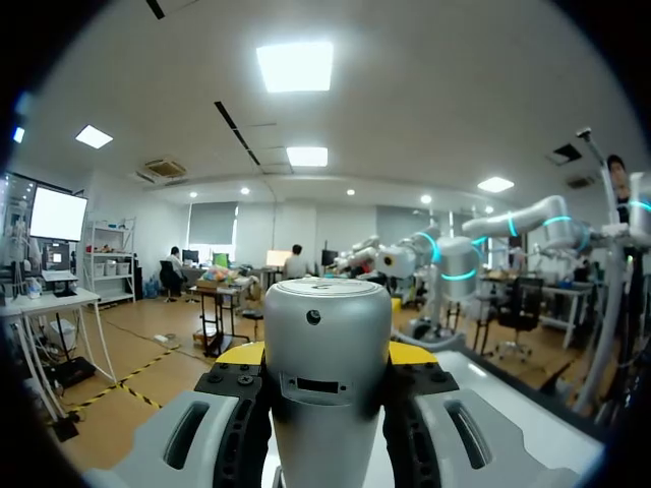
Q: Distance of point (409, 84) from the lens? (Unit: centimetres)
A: 146 centimetres
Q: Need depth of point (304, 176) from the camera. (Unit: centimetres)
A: 382 centimetres
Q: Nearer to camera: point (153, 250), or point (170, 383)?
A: point (170, 383)
